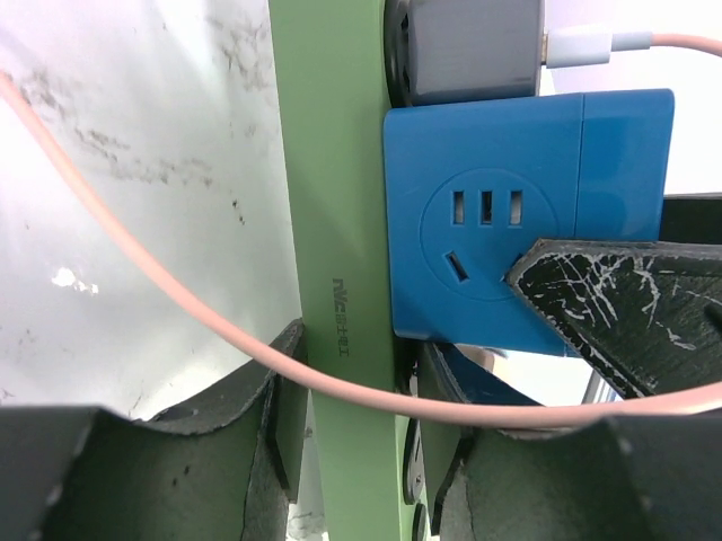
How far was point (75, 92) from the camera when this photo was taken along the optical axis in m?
0.117

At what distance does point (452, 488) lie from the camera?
81 millimetres

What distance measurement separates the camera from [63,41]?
0.377 feet

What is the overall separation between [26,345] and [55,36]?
3.16 inches

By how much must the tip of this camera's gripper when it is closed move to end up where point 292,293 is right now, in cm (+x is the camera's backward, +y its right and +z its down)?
(-2.7, -2.8, -1.0)

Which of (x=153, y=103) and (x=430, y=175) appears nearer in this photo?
(x=430, y=175)

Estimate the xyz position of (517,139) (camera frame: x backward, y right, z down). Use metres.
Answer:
(-0.093, 0.032, -0.028)

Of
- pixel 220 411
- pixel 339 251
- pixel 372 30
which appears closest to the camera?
pixel 220 411

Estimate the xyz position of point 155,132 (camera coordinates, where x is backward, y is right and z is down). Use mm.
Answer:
(-133, -64, -43)

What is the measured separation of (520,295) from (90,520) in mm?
83

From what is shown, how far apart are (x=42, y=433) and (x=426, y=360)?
88mm

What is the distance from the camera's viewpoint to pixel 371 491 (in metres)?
0.147

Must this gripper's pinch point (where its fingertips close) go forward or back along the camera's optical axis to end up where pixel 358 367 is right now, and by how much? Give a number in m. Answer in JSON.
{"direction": "back", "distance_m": 0.018}

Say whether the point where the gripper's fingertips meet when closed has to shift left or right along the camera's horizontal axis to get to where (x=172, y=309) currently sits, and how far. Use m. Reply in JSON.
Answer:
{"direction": "left", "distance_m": 0.061}

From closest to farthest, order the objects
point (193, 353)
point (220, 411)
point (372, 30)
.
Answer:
1. point (220, 411)
2. point (372, 30)
3. point (193, 353)

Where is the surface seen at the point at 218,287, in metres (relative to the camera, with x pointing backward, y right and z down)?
(-0.152, -0.051, 0.005)

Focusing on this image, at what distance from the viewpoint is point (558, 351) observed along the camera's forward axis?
0.335ft

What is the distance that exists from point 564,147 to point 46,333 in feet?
0.441

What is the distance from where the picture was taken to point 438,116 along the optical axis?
3.90 inches

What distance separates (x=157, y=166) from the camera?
0.134 meters

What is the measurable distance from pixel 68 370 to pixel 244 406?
0.074 m

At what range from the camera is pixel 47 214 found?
0.114 metres

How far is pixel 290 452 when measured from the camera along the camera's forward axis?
0.343ft

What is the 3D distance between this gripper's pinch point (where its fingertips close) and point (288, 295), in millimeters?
40

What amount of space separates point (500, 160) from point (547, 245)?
2.1cm

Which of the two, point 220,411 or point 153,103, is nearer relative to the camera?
point 220,411

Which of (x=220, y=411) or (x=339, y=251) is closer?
(x=220, y=411)
